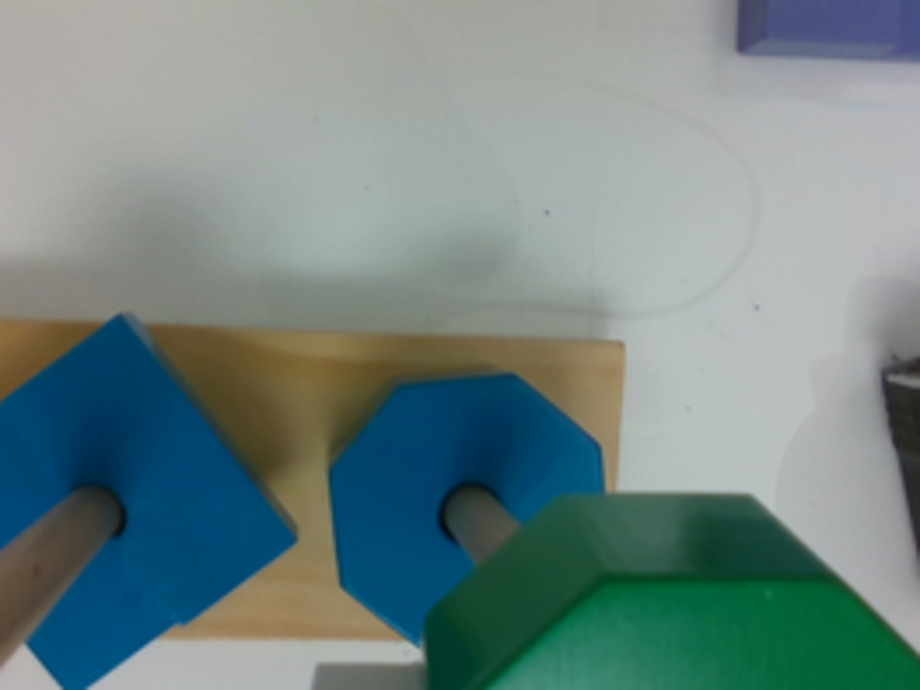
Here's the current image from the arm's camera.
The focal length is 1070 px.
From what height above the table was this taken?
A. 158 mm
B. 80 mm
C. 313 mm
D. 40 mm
C. 313 mm
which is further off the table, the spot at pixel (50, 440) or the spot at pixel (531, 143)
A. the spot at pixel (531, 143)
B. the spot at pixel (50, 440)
B. the spot at pixel (50, 440)
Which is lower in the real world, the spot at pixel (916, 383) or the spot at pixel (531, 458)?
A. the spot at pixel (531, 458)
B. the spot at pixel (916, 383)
B. the spot at pixel (916, 383)
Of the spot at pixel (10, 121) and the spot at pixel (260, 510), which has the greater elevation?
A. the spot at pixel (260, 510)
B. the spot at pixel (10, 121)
A. the spot at pixel (260, 510)
